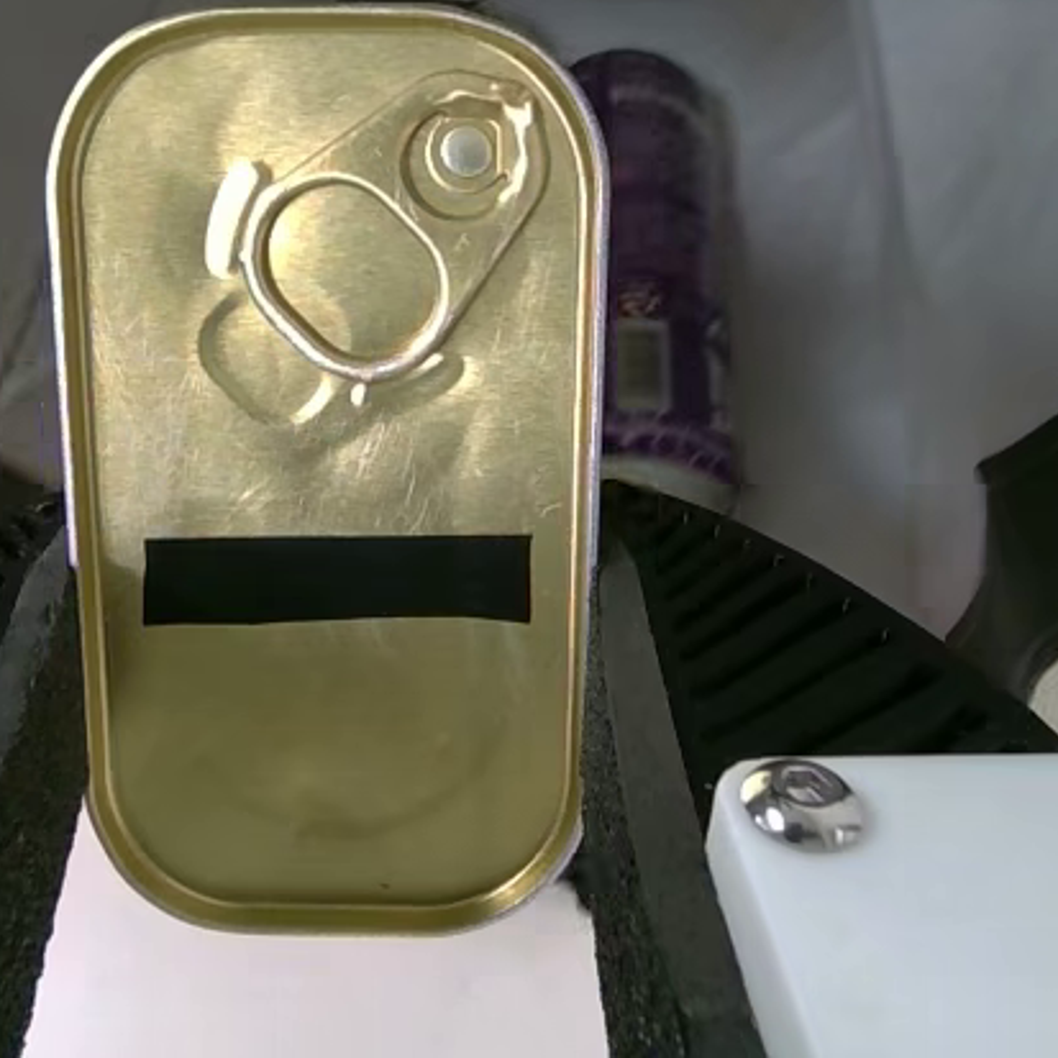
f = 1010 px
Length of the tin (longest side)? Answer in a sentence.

Tip to tip, the tin measures about 3.6 in.

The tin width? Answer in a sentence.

The tin has a width of 2.0 in.

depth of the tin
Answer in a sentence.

The estimated depth of the tin from the camera is 4.0 in.

